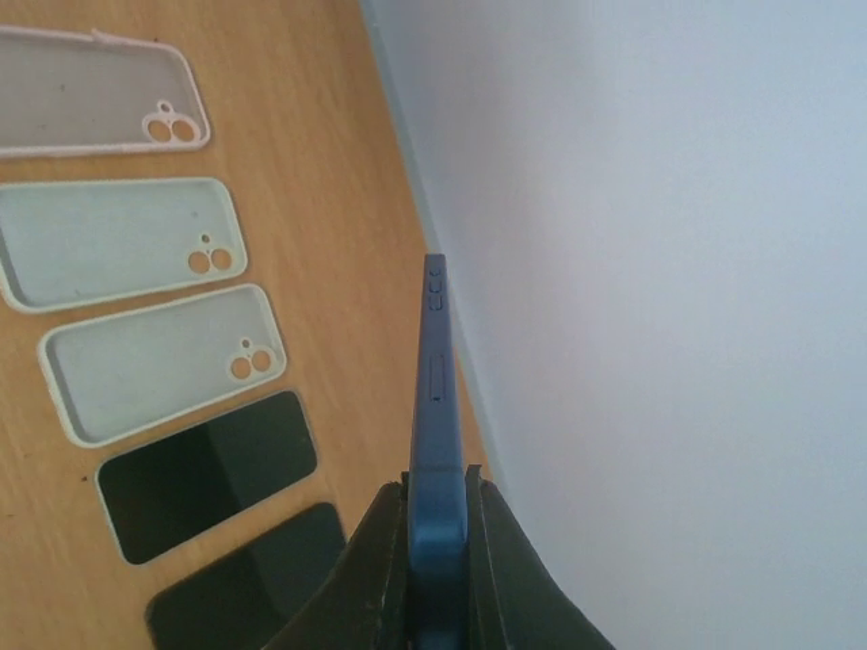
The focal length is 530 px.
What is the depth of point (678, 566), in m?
0.50
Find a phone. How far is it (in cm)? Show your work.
Location: (182, 484)
Edges: (109, 517), (310, 438)
Size in pixels = sqrt((310 - 109)^2 + (517 - 438)^2) = 216 px
Actual size ≈ 14.3 cm
Distance = focal length * actual size / size in pixels = 530 * 14.3 / 216 = 35.1 cm
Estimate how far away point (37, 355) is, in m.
0.31
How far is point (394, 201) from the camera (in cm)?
53.6
